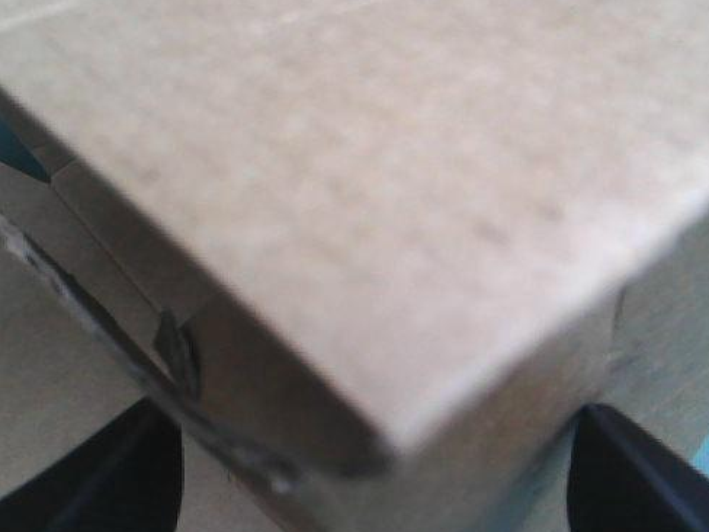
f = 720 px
nearest pick (the point at (x=34, y=522), the point at (x=207, y=486)): The point at (x=34, y=522).
nearest pick (the point at (x=159, y=489), the point at (x=45, y=342)): The point at (x=159, y=489).
nearest pick (the point at (x=172, y=473), the point at (x=9, y=342)): The point at (x=172, y=473).
